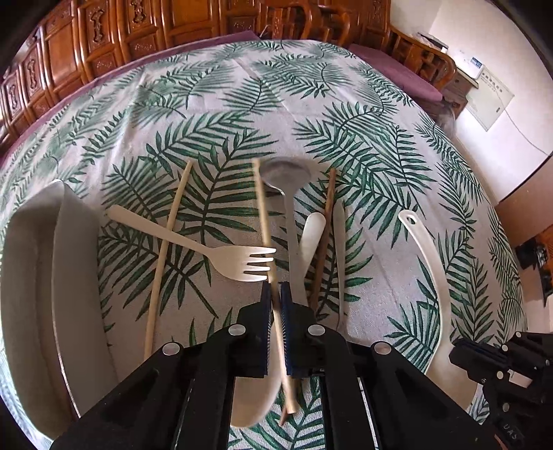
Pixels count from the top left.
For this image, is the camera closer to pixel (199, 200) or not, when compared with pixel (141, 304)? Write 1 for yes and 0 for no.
0
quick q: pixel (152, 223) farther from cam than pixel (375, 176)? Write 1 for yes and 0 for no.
0
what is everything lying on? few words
white tablecloth with green leaf print
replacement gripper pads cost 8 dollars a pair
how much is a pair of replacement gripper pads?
8 dollars
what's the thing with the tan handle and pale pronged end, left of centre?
a fork
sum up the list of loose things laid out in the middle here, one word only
utensils
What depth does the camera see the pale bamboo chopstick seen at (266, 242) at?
About 15.1 cm.
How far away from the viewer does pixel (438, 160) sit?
About 22.1 cm.
